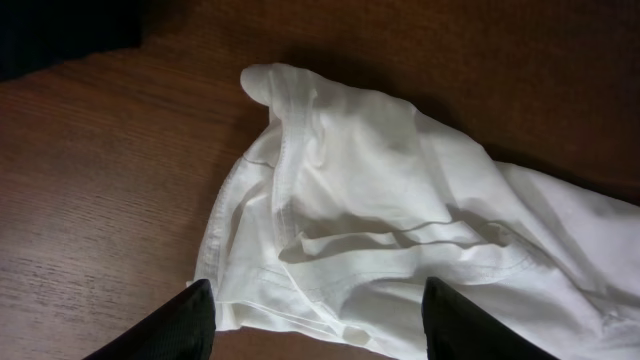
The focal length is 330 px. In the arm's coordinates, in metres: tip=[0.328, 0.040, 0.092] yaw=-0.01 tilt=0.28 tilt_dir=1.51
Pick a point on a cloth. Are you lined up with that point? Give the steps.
Cloth: pixel (370, 204)
Going straight down, the gripper lands at: (317, 213)
Gap right in the image ~ 0.029 m
Gap up in the image ~ 0.005 m
Image right, in the arm's axes = (cos(yaw), sin(yaw)) = (cos(-0.01), sin(-0.01)) = (1.000, -0.010)
Image up, in the arm's axes = (-sin(yaw), cos(yaw)) = (0.010, 1.000)
Move = gap right * image right + gap up * image up = 0.029 * (1.000, -0.010) + 0.005 * (0.010, 1.000) = (0.029, 0.005) m
New position = tip + move = (0.328, 0.040) + (0.029, 0.005) = (0.357, 0.045) m
Length of the move = sqrt(0.029**2 + 0.005**2) = 0.029 m
Lined up (within 0.02 m)? 0.029 >= 0.02, so no
